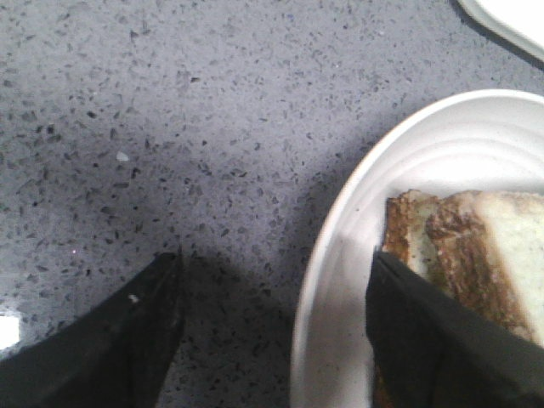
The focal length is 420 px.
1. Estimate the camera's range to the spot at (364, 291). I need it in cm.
14.8
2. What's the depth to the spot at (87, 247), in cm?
11.7
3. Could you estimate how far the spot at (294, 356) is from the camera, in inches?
4.3
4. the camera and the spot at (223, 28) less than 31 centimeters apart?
Yes.
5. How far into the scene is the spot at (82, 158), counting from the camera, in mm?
120
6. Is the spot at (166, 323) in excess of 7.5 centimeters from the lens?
Yes.
